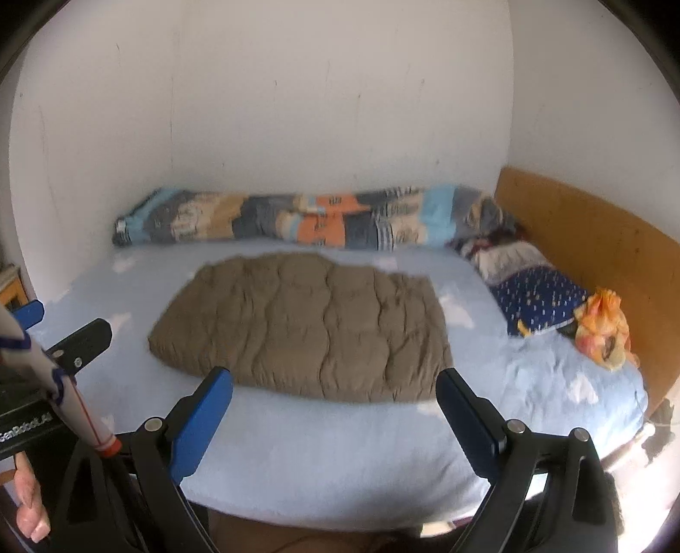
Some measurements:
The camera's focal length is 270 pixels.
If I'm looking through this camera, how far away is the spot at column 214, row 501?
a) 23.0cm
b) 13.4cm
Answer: a
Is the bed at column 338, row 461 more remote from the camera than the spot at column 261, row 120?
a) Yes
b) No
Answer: b
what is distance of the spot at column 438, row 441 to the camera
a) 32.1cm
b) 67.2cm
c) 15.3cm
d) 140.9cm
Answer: a
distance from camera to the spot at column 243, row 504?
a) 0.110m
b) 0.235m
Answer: b
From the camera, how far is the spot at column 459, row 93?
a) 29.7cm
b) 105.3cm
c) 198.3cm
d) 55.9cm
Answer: b
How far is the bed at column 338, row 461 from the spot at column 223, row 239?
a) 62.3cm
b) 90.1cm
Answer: b
